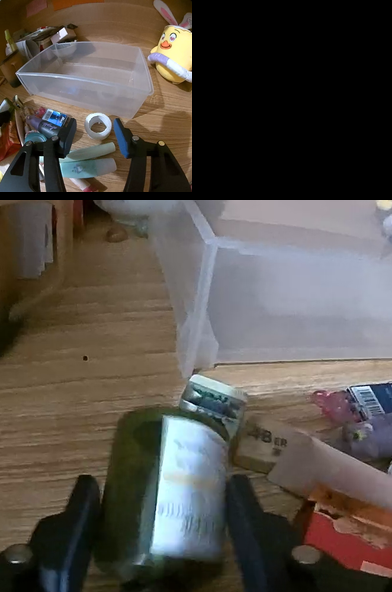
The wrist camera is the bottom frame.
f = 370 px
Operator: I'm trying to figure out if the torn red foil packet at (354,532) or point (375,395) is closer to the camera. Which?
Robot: The torn red foil packet at (354,532).
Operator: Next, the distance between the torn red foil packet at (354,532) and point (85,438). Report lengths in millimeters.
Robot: ~120 millimeters.
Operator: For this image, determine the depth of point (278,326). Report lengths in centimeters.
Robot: ~18.2 centimeters.
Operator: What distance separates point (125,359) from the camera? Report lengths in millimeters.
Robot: ~194 millimeters.
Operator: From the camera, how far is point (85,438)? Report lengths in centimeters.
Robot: ~15.8 centimeters.
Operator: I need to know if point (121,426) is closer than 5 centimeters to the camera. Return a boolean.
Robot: False
